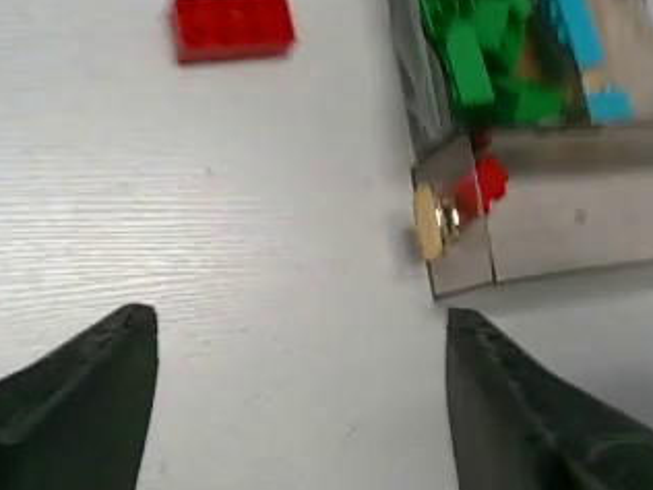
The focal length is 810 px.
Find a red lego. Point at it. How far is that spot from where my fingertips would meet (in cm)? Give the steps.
Where the fingertips would meet: pixel (298, 324), depth ≈ 14.9 cm
Red lego: pixel (215, 23), depth ≈ 42.1 cm
Ahead = object depth − fingertip depth = 42.1 − 14.9 = 27.2 cm
Right of the fingertips ≈ -5.3 cm
Down from the fingertips ≈ -12.6 cm
Distance = √(ahead² + right² + down²) = √(27.2² + (-5.3)² + (-12.6)²) = 30.4 cm
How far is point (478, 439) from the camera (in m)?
0.112
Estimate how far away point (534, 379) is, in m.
0.105
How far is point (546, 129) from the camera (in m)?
0.440
